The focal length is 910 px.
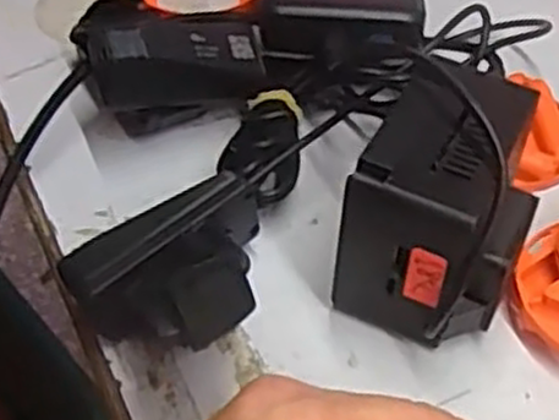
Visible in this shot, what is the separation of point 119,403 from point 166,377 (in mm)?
18

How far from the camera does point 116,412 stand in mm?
316

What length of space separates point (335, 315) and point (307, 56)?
0.394 ft

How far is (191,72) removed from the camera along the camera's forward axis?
14.66 inches

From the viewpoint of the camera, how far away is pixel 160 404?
31.5 centimetres

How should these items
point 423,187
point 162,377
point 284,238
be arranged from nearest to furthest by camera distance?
point 423,187, point 162,377, point 284,238

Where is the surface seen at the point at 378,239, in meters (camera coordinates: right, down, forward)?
(0.033, 0.010, 0.303)

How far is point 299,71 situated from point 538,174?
0.368 feet

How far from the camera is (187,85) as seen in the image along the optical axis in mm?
376

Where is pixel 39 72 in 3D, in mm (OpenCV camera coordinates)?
(-111, -64, 430)

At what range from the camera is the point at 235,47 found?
1.248 feet

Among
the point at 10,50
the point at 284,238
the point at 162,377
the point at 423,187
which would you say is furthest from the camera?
the point at 10,50

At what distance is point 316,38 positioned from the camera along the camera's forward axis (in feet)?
1.288

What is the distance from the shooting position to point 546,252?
1.135 feet

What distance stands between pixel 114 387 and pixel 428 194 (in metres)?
0.129

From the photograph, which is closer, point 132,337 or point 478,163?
point 478,163

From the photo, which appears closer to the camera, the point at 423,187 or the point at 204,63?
the point at 423,187

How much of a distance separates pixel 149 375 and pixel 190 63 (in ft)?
0.412

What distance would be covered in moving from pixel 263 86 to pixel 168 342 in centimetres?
12.0

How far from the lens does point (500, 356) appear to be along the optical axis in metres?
0.329

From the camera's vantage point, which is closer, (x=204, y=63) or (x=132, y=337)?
(x=132, y=337)

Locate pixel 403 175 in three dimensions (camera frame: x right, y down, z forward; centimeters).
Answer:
(3.9, -1.1, 28.7)

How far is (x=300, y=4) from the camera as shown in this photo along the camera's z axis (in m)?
0.391
